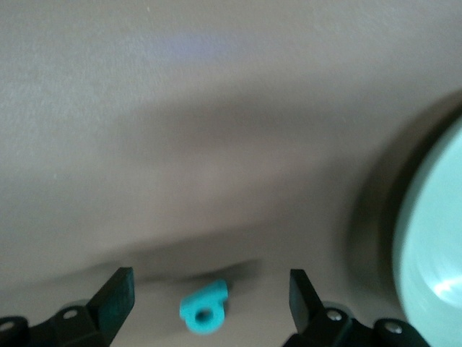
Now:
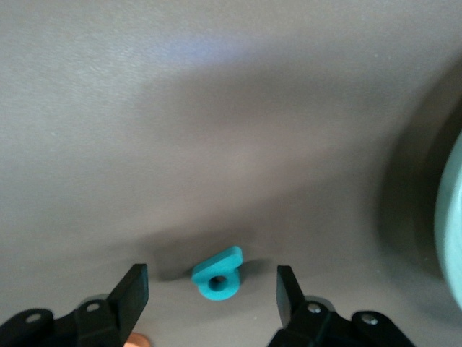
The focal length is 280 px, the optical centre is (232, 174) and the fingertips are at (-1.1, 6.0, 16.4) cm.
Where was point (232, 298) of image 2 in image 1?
[216, 332]
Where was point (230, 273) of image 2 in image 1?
[215, 306]
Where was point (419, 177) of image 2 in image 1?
[383, 205]
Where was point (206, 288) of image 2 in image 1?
[193, 321]
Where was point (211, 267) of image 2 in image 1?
[198, 299]
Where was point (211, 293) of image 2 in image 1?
[197, 326]
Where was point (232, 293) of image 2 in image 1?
[217, 326]
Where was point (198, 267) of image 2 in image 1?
[185, 299]
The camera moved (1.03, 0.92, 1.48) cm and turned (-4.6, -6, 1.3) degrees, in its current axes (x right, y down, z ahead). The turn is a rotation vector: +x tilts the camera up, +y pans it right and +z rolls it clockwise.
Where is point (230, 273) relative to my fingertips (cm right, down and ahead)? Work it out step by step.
Same point in image 1: (215, 306)
Lens distortion: small
Corrected for the turn = (215, 306) rotated by (4.6, 6, -1.3) degrees = (247, 279)
Parallax in x = 247 - 230 = 17 px
Pixels from centre = 247 - 232 = 15 px
Depth = (focal length * move right - pixels from centre * move ahead) / parallax = (280 * 1.03 - 15 * 1.48) / 17 = (288.4 - 22.2) / 17 = 266.2 / 17 = 15.7 cm
Right of the camera = (x - centre x) * depth / focal length = (230 - 232) * 15.7 / 280 = -0.1 cm
Down from the camera = (y - centre y) * depth / focal length = (273 - 174) * 15.7 / 280 = 5.6 cm
Offset = (right, down, depth) - fingertips = (-0.1, 5.6, 15.7) - (-1.1, 6.0, 16.4) = (1.0, -0.4, -0.7) cm
Is that point where the fingertips would close? yes
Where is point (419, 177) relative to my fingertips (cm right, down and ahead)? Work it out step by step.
Same point in image 1: (383, 205)
Lens distortion: small
Corrected for the turn = (383, 205) rotated by (4.6, 6, -1.3) degrees = (423, 180)
Parallax in x = 423 - 419 = 4 px, too small to triangulate
Depth ~ 14.7 cm
Right of the camera = (x - centre x) * depth / focal length = (419 - 232) * 14.7 / 280 = 9.8 cm
Down from the camera = (y - centre y) * depth / focal length = (177 - 174) * 14.7 / 280 = 0.2 cm
Offset = (right, down, depth) - fingertips = (9.8, 0.2, 14.7) - (-1.1, 6.0, 16.4) = (10.9, -5.8, -1.7) cm
Is that point where the fingertips would close? no
